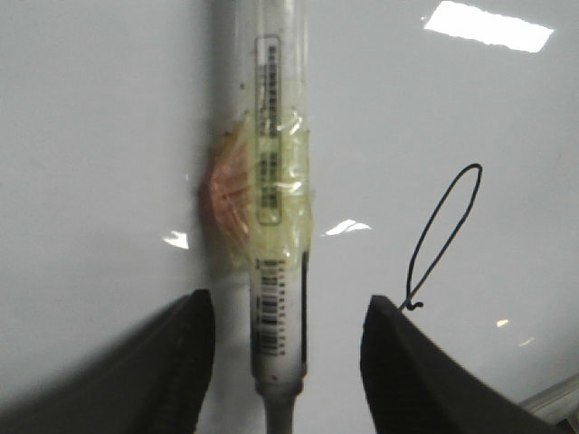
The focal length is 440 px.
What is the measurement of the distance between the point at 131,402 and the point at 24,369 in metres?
0.052

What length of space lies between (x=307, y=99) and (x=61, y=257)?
79mm

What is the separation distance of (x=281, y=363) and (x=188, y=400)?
0.069 feet

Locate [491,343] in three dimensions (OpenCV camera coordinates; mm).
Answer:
(92, 66, 205)

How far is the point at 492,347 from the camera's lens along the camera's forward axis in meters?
0.206

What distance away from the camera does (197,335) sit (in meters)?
0.096

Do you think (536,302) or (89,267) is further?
(536,302)

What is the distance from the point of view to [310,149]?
139mm

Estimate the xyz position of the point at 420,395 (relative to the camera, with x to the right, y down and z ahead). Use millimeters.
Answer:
(22, 34, 77)

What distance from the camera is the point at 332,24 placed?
138 mm

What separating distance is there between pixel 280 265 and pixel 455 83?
11.5 cm

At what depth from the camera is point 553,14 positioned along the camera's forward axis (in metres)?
0.201

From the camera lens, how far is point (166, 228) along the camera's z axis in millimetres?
114

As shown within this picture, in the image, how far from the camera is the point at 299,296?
0.332 ft

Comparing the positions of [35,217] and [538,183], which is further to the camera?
[538,183]

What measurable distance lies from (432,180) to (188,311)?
11.1 centimetres

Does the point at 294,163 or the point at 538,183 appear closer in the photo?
the point at 294,163

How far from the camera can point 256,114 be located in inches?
3.88

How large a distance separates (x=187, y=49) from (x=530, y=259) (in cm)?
18.7

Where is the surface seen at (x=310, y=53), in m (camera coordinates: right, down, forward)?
(0.006, -0.044, 0.134)

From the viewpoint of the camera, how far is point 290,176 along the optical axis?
0.325ft
